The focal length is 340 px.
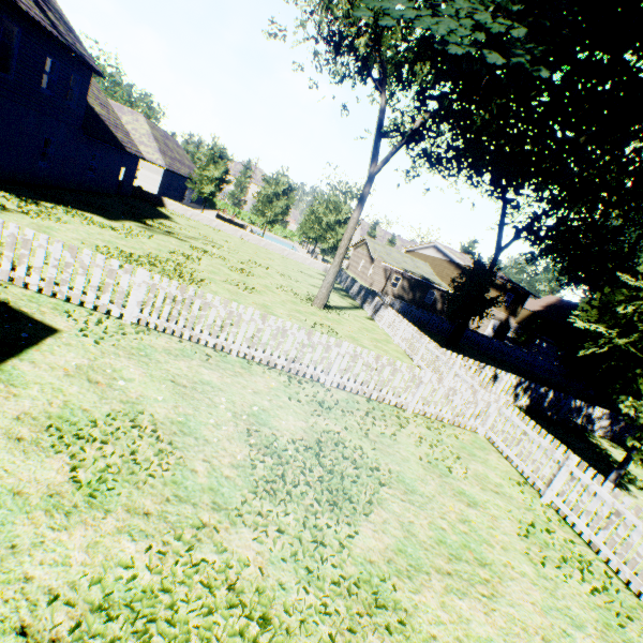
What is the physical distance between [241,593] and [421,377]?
22.5 ft

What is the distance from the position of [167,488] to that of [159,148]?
42601 millimetres

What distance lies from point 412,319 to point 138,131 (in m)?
35.6

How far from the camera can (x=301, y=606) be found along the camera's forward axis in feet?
11.6

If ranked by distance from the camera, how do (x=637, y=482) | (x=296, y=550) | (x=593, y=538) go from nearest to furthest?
(x=296, y=550), (x=593, y=538), (x=637, y=482)

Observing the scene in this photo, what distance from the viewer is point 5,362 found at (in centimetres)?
507

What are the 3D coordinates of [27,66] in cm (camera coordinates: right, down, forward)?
(-1305, -1131, 1515)

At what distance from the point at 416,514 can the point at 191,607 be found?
3706mm

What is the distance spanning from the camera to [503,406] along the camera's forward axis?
972cm

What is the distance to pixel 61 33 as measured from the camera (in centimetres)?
1664

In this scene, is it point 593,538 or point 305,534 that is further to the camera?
point 593,538

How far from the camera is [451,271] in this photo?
146 ft

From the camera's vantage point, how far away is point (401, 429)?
8.35 m

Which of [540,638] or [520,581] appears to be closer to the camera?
[540,638]

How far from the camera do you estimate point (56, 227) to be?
12427 mm

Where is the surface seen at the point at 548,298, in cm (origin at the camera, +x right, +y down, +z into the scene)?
(4533, -465, 6837)

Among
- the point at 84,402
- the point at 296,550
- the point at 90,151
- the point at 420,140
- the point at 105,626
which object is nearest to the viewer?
the point at 105,626

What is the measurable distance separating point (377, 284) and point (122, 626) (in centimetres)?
3989

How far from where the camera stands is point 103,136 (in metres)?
23.1

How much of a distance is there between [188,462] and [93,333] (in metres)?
3.75

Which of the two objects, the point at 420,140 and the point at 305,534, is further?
the point at 420,140

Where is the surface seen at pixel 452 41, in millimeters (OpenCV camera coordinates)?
(3746, -8000, 9689)

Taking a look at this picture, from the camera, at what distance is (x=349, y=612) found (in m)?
3.64
